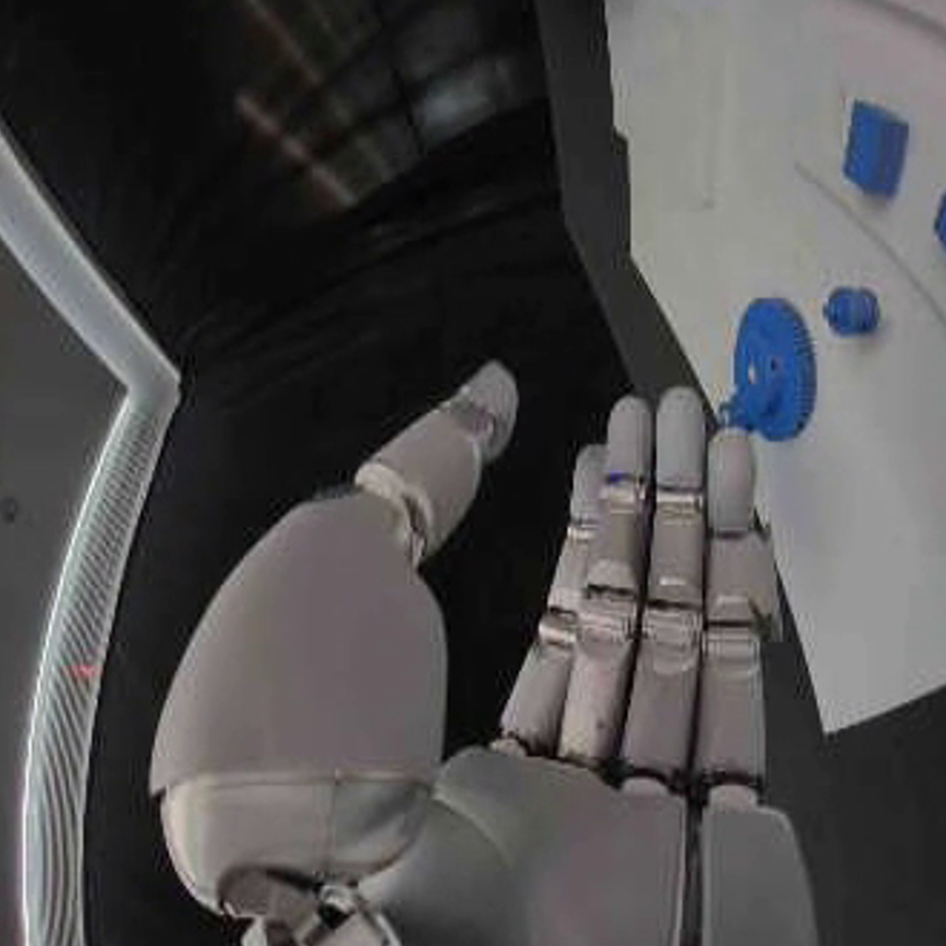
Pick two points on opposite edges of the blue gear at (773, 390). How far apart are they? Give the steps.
True span ~ 5.9 cm
Edge pixels: (769, 440), (781, 300)
Span in pixels = sqrt((781 - 769)**2 + (440 - 300)**2) = 141 px
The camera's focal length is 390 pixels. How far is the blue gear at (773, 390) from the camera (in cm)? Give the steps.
Depth = focal length * true span / span in pixels = 390 * 5.9 / 141 = 16.3 cm
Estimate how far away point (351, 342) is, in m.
1.10
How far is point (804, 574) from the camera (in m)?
0.17
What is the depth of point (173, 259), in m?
1.05
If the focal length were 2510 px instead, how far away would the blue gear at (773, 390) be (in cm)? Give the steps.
Depth = focal length * true span / span in pixels = 2510 * 5.9 / 141 = 105.0 cm
